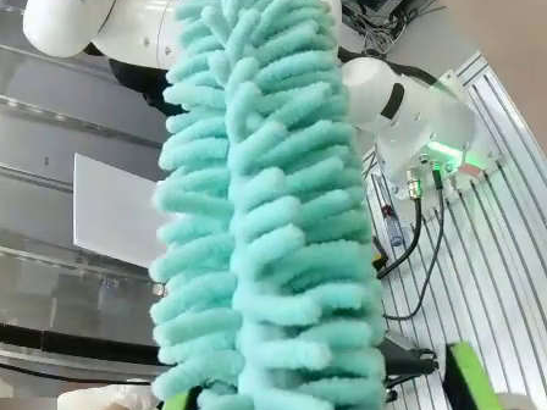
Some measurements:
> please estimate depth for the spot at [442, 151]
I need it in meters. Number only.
0.71
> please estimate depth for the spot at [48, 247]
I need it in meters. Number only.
2.56
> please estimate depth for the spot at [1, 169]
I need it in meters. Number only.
2.56
